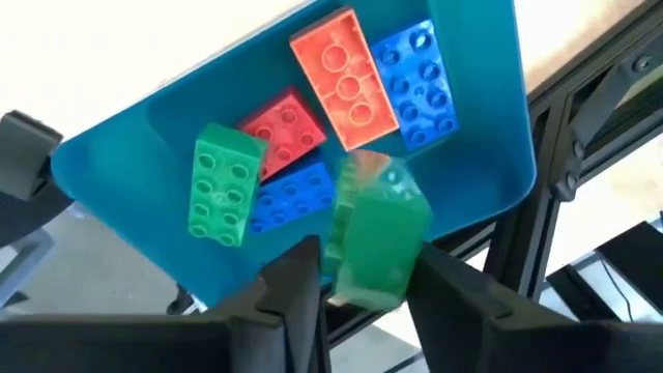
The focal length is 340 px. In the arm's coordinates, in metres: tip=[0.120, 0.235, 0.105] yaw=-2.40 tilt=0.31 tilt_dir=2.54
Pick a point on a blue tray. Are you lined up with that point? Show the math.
Blue tray: at (487, 155)
Spot straight below the gripper: (364, 245)
Error right in the picture ≈ 0.078 m
Error up in the picture ≈ -0.014 m (measured parallel to the ground, though from here the point appears above the landing spot)
Picture right, in the arm's axes = (cos(yaw), sin(yaw)) = (cos(-2.40), sin(-2.40)) = (-0.737, -0.675)
Picture up, in the arm's axes = (-sin(yaw), cos(yaw)) = (0.675, -0.737)
Move = error right * picture right + error up * picture up = 0.078 * (-0.737, -0.675) + (-0.014) * (0.675, -0.737) = (-0.067, -0.042) m
Target = tip + move = (0.120, 0.235) + (-0.067, -0.042) = (0.053, 0.193) m
Distance to move = sqrt((-0.067)^2 + (-0.042)^2) = 0.079 m
Lined up (within 0.02 m)? 0.079 >= 0.02, so no
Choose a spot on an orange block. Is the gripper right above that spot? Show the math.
Orange block: at (344, 77)
Spot straight below the gripper: (364, 245)
Error right in the picture ≈ 0.000 m
Error up in the picture ≈ 0.027 m
Picture right, in the arm's axes = (cos(yaw), sin(yaw)) = (cos(-2.40), sin(-2.40)) = (-0.737, -0.675)
Picture up, in the arm's axes = (-sin(yaw), cos(yaw)) = (0.675, -0.737)
Move = error right * picture right + error up * picture up = 0.000 * (-0.737, -0.675) + 0.027 * (0.675, -0.737) = (0.018, -0.020) m
Target = tip + move = (0.120, 0.235) + (0.018, -0.020) = (0.138, 0.215) m
Distance to move = sqrt(0.018^2 + (-0.020)^2) = 0.027 m
Lined up (within 0.02 m)? 0.027 >= 0.02, so no
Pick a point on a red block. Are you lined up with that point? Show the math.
Red block: at (277, 131)
Spot straight below the gripper: (364, 245)
Error right in the picture ≈ -0.034 m
Error up in the picture ≈ -0.004 m
Picture right, in the arm's axes = (cos(yaw), sin(yaw)) = (cos(-2.40), sin(-2.40)) = (-0.737, -0.675)
Picture up, in the arm's axes = (-sin(yaw), cos(yaw)) = (0.675, -0.737)
Move = error right * picture right + error up * picture up = -0.034 * (-0.737, -0.675) + (-0.004) * (0.675, -0.737) = (0.022, 0.026) m
Target = tip + move = (0.120, 0.235) + (0.022, 0.026) = (0.142, 0.261) m
Distance to move = sqrt(0.022^2 + 0.026^2) = 0.034 m
Lined up (within 0.02 m)? 0.034 >= 0.02, so no
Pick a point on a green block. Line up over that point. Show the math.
Green block: at (378, 233)
Spot straight below the gripper: (364, 245)
Error right in the picture ≈ 0.000 m
Error up in the picture ≈ 0.022 m
Picture right, in the arm's axes = (cos(yaw), sin(yaw)) = (cos(-2.40), sin(-2.40)) = (-0.737, -0.675)
Picture up, in the arm's axes = (-sin(yaw), cos(yaw)) = (0.675, -0.737)
Move = error right * picture right + error up * picture up = 0.000 * (-0.737, -0.675) + 0.022 * (0.675, -0.737) = (0.015, -0.016) m
Target = tip + move = (0.120, 0.235) + (0.015, -0.016) = (0.135, 0.219) m
Distance to move = sqrt(0.015^2 + (-0.016)^2) = 0.022 m
Already lined up (within 0.02 m)? 0.022 >= 0.02, so no
